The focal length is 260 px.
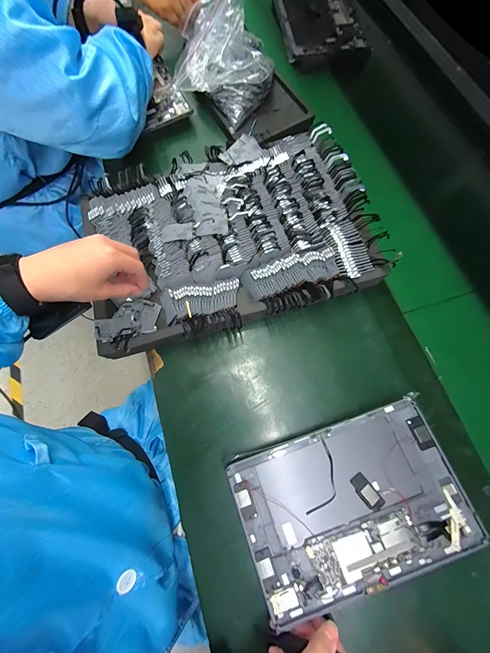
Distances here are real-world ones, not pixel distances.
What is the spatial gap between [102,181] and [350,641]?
2.373 feet

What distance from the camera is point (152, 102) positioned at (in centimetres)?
50.3

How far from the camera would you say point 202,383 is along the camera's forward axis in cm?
37.9

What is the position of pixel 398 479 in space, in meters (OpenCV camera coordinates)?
(0.181, 0.184, 0.325)

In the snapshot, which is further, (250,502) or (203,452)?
(203,452)

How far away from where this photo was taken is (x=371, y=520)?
31.3cm

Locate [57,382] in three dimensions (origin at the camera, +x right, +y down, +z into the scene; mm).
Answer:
(-792, 238, 1036)

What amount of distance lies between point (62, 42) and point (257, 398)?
52.7cm

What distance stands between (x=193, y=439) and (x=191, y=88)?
62.5cm

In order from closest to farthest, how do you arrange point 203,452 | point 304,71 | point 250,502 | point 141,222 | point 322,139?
point 250,502 → point 203,452 → point 141,222 → point 322,139 → point 304,71

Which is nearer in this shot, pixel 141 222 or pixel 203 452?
pixel 203 452

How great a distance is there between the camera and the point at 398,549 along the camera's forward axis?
30.5cm

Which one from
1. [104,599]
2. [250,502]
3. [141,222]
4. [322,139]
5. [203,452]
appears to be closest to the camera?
[104,599]

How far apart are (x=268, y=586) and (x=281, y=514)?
0.230 feet

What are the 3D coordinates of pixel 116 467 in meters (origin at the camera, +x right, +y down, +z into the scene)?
(-0.151, 0.165, 0.292)

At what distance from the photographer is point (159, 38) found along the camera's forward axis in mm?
504

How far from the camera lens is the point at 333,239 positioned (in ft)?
1.267

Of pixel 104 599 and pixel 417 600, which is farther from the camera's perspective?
pixel 417 600

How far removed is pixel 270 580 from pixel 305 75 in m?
0.879

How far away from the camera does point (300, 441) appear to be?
0.333 metres

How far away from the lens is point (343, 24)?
584 millimetres

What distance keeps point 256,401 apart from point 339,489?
14.2 cm

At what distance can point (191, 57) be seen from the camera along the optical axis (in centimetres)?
47.6
